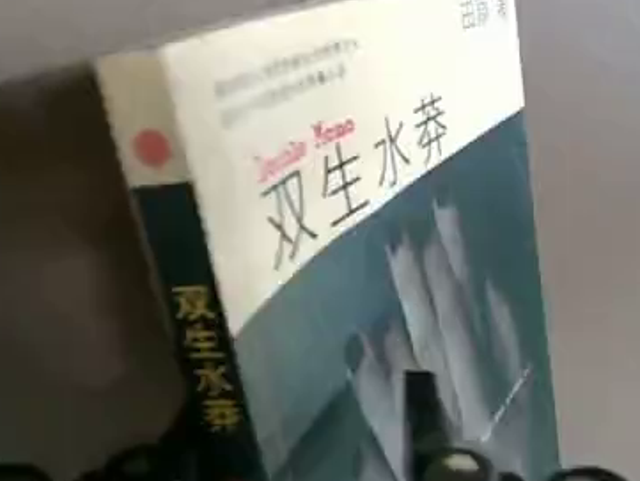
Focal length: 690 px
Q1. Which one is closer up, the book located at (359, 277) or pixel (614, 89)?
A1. the book located at (359, 277)

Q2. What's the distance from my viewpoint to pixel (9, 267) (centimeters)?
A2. 14.5 cm

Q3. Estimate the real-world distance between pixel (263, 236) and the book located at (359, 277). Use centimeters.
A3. 3.7 cm

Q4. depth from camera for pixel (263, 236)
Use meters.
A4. 0.123 m

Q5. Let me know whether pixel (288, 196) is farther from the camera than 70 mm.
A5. yes

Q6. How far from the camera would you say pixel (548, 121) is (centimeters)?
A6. 27.5 cm

